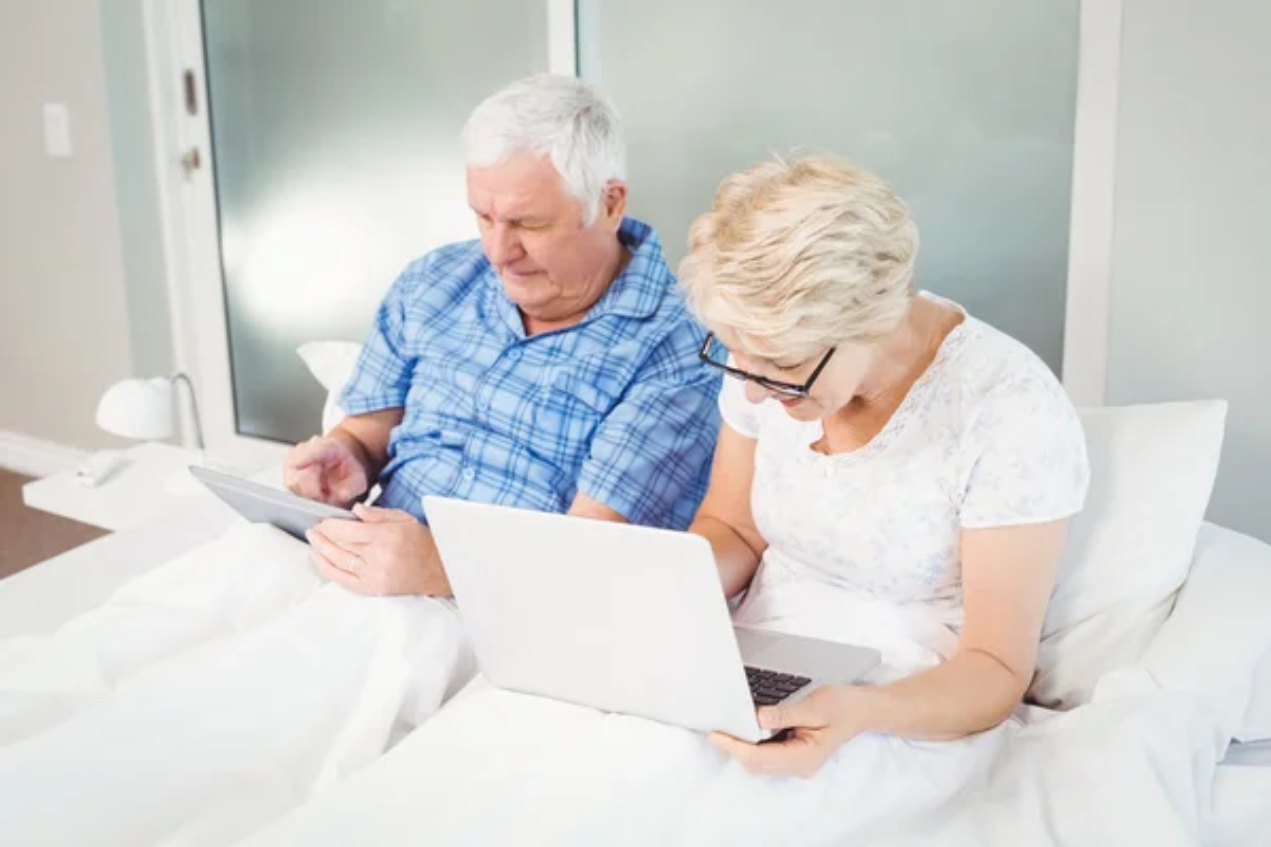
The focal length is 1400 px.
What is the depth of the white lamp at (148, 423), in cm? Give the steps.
Opposite edges: (176, 374), (176, 494)
True size ≈ 19.0 cm
Size in the image = 494 − 374 = 120 px
Depth = focal length × true size / size in the image = 1400 × 19.0 / 120 = 221.7 cm
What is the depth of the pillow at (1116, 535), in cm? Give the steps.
Opposite edges: (1144, 403), (1089, 699)
True size ≈ 31.3 cm
Size in the image = √((1144 − 1089)² + (699 − 403)²) = 301 px
Depth = focal length × true size / size in the image = 1400 × 31.3 / 301 = 145.6 cm
